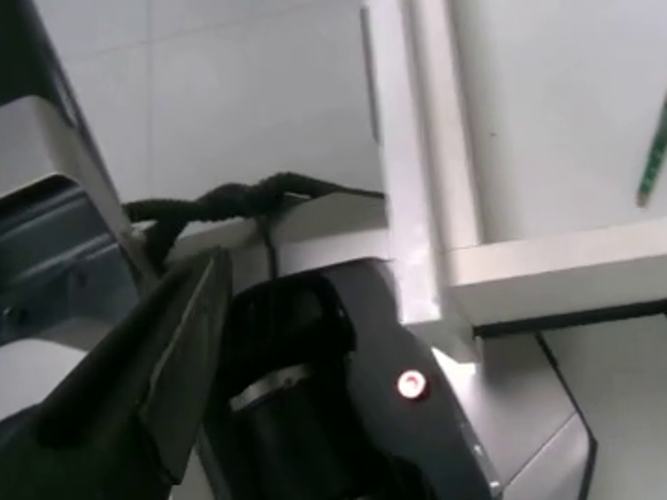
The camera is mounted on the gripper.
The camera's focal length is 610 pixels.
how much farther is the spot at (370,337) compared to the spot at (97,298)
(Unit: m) 0.27 metres
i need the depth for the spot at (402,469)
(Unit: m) 0.56 metres
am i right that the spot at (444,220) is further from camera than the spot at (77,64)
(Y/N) N
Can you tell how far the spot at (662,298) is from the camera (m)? 0.37 metres
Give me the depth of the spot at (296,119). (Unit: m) 0.94 metres
